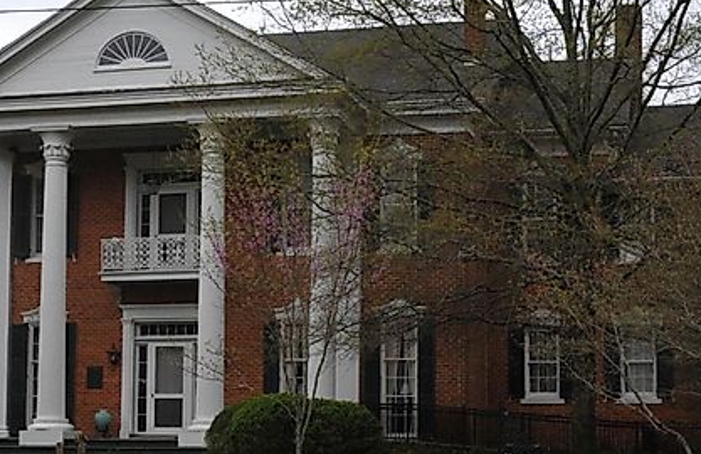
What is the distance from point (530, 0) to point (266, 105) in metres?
5.40

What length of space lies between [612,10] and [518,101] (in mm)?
2803

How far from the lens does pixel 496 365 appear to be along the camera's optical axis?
106 feet

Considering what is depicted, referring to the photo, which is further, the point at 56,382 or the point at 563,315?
the point at 56,382

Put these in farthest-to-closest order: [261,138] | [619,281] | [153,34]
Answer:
[153,34]
[261,138]
[619,281]

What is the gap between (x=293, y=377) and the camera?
21.9m

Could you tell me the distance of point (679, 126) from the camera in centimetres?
2535

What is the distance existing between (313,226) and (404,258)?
5.80 feet

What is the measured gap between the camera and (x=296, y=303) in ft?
74.0

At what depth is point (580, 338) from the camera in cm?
2352

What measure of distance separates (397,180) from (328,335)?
417 centimetres

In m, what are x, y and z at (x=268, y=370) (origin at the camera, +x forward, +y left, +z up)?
(31.81, 1.77, -3.09)

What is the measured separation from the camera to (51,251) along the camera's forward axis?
31.1 m

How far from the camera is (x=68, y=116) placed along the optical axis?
31.2 m

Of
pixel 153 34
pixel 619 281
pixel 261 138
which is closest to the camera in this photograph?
pixel 619 281

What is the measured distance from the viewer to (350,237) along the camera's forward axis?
23.5 m

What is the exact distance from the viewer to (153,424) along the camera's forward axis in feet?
107

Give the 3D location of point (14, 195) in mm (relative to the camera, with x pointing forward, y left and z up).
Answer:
(33589, 7641, 711)

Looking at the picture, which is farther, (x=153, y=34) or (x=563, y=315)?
(x=153, y=34)

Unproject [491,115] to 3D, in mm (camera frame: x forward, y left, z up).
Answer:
(24540, -2305, 1823)

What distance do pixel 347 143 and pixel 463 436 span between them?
7.86 m

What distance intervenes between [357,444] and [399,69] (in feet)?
22.5

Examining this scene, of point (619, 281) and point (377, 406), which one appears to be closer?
point (619, 281)
